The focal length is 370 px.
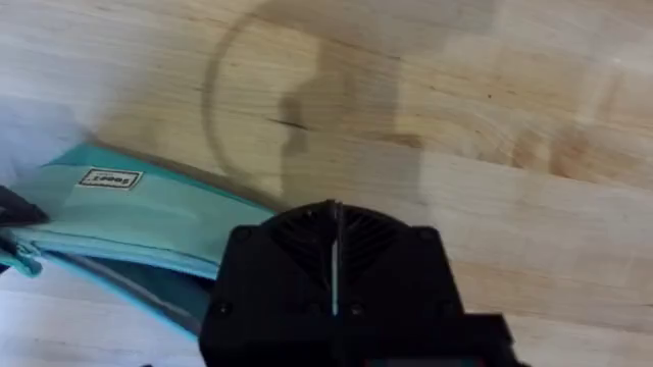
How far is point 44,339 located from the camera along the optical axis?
0.323 meters

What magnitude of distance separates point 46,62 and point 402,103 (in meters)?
0.255

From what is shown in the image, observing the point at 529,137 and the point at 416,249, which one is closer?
the point at 416,249

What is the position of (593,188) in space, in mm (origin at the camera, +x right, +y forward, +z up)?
(224, 319, -9)

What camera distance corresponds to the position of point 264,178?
0.295 metres

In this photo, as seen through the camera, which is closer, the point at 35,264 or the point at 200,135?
the point at 35,264

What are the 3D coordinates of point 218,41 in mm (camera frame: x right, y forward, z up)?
(-79, 263, 97)

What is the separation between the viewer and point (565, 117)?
0.299 m

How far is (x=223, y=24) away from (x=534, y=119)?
0.247 m

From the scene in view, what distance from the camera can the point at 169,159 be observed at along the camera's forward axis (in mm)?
285

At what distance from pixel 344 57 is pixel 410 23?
0.053m

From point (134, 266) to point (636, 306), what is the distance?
1.438ft

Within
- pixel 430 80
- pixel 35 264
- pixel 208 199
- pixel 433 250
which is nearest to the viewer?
pixel 433 250

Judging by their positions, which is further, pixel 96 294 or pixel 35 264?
pixel 96 294

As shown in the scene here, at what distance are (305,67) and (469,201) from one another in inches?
6.82

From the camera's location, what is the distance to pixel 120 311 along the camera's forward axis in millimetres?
320

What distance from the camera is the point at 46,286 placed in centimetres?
30.8

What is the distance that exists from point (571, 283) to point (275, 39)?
0.337 m

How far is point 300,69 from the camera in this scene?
0.273 metres

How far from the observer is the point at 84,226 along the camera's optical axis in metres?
0.211

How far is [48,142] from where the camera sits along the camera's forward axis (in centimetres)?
27.4

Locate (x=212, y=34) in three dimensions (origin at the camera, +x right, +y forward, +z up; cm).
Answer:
(-8.3, 26.2, 10.1)

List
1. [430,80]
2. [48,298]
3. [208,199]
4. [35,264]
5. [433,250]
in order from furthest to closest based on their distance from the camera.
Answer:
[48,298]
[430,80]
[208,199]
[35,264]
[433,250]
